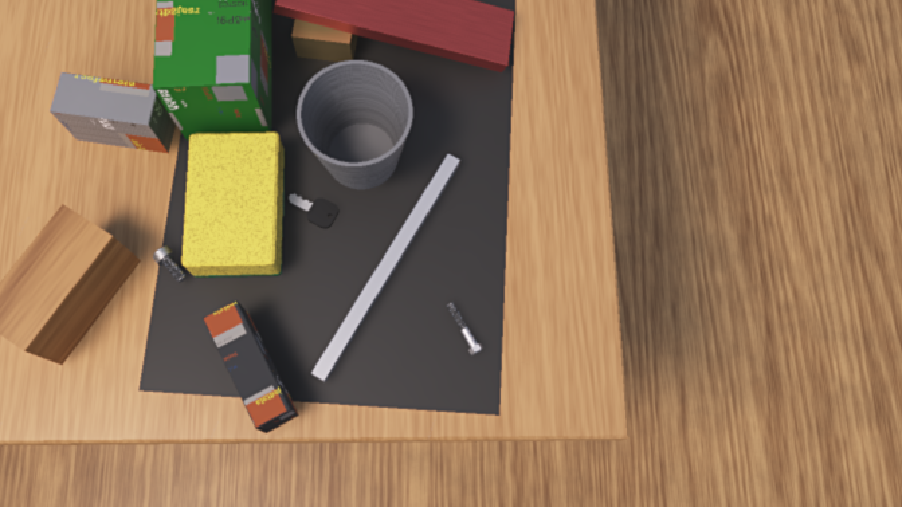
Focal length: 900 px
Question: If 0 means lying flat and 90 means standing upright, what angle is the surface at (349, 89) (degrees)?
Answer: 81°

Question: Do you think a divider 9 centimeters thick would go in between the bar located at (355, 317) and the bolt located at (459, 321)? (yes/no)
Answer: No

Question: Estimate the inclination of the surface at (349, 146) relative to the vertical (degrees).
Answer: 90°

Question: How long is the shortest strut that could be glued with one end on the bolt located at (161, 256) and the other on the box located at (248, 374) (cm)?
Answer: 5 centimeters

